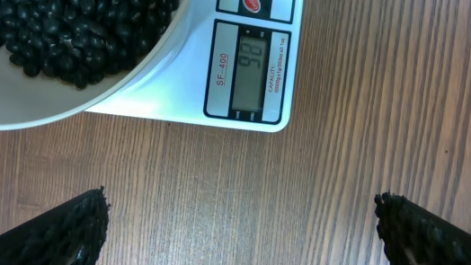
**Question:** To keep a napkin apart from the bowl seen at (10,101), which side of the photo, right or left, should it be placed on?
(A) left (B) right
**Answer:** B

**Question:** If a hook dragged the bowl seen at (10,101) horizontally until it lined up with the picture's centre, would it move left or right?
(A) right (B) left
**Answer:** A

